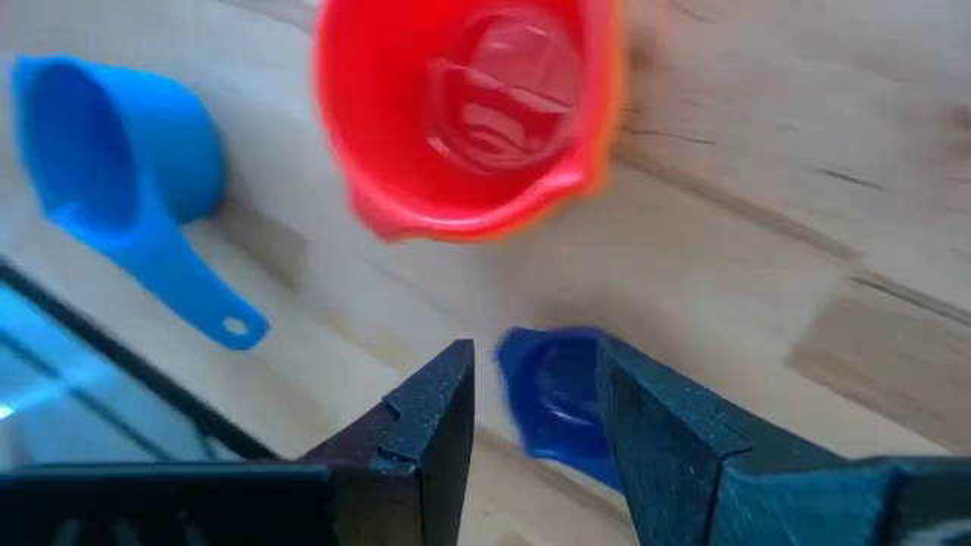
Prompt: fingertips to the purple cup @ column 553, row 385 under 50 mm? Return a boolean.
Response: False

